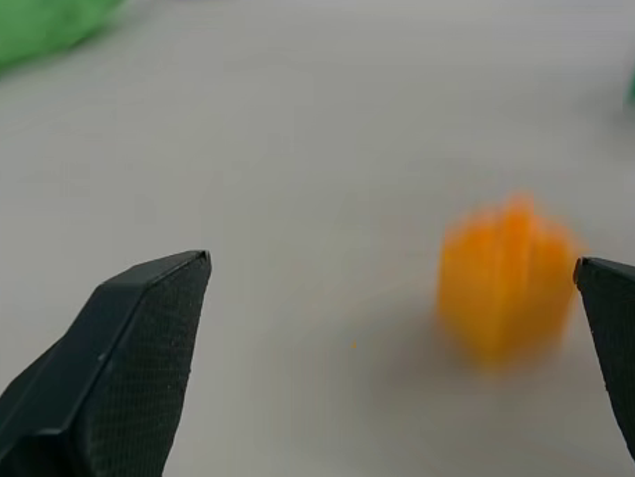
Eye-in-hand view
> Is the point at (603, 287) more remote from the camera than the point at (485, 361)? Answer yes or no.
No.
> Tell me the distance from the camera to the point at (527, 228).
15.8 centimetres.
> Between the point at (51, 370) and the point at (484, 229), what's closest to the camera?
The point at (51, 370).
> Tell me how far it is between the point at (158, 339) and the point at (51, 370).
1.6 centimetres.
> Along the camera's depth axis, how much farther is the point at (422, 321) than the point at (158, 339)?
9.4 centimetres.
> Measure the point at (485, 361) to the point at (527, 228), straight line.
4.1 centimetres.
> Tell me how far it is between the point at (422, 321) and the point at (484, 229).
3.5 centimetres.
